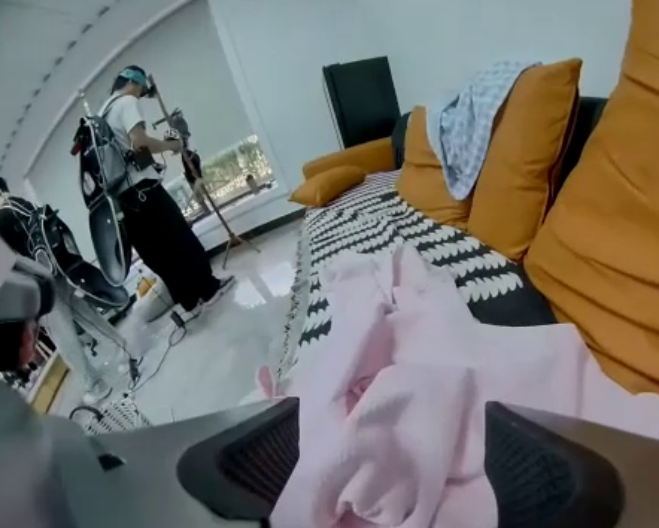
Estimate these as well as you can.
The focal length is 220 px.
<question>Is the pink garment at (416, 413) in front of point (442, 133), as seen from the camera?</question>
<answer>Yes</answer>
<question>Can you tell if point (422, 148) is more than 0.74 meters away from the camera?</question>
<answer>No</answer>
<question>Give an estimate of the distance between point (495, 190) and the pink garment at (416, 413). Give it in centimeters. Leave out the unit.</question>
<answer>38.7</answer>
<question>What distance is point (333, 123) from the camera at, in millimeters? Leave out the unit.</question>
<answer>1829</answer>
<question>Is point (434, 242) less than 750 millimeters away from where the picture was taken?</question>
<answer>Yes</answer>
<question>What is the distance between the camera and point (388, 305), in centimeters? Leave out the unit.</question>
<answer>23.4</answer>
